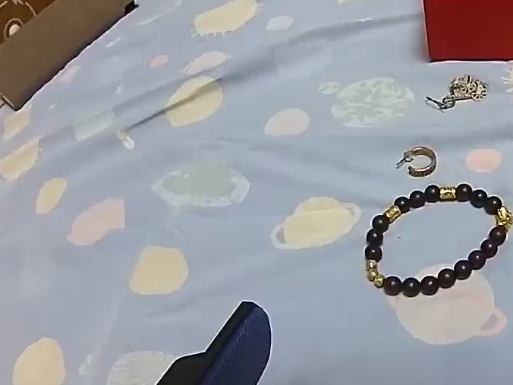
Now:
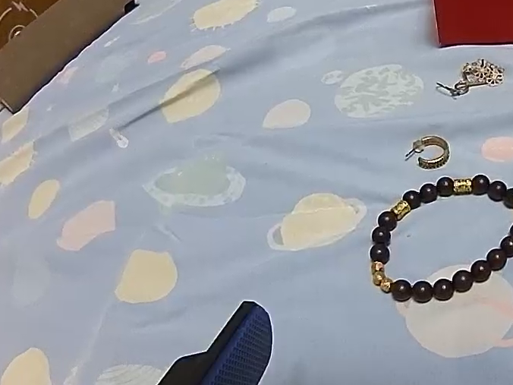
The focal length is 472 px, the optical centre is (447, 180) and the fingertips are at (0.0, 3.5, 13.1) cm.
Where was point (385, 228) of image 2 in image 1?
[378, 230]
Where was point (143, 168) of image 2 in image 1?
[150, 169]
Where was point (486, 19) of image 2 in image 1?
[474, 37]
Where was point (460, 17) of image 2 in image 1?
[449, 34]
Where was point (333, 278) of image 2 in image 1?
[332, 273]
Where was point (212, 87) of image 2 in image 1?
[214, 93]
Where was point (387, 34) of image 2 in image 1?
[380, 47]
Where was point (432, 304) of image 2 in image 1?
[419, 298]
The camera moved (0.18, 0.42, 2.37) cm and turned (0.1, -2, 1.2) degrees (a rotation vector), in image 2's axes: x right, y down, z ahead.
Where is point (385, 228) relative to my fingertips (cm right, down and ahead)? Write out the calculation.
Match in image 1: (378, 230)
Lens distortion: too large to triangulate
Depth ≈ 19.5 cm
Right of the camera = (x − centre x) × depth / focal length = (385 − 447) × 19.5 / 472 = -2.6 cm
Down from the camera = (y − centre y) × depth / focal length = (228 − 180) × 19.5 / 472 = 2.0 cm
Offset = (right, down, depth) − fingertips = (-2.6, 2.0, 19.5) − (0.0, 3.5, 13.1) = (-2.6, -1.5, 6.4) cm
Between the fingers? no
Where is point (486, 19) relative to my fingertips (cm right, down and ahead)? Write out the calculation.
Match in image 1: (474, 37)
Lens distortion: too large to triangulate
Depth ≈ 26.8 cm
Right of the camera ≈ 2.3 cm
Down from the camera ≈ -9.6 cm
Offset = (right, down, depth) − fingertips = (2.3, -9.6, 26.8) − (0.0, 3.5, 13.1) = (2.3, -13.1, 13.7) cm
Between the fingers? no
